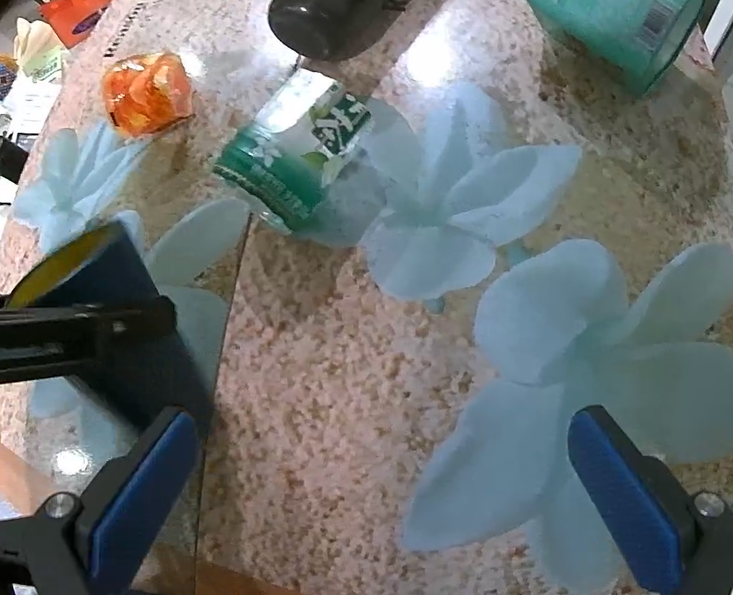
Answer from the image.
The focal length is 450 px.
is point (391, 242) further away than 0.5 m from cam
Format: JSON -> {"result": false}
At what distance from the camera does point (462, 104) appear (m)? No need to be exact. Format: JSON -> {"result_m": 0.27}
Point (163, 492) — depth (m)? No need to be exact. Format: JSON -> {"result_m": 0.09}
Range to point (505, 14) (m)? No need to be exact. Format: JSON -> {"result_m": 0.28}
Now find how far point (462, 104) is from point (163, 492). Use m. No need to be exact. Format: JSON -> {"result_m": 0.27}
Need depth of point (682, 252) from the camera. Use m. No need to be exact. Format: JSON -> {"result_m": 0.22}
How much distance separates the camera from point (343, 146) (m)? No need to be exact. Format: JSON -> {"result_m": 0.24}
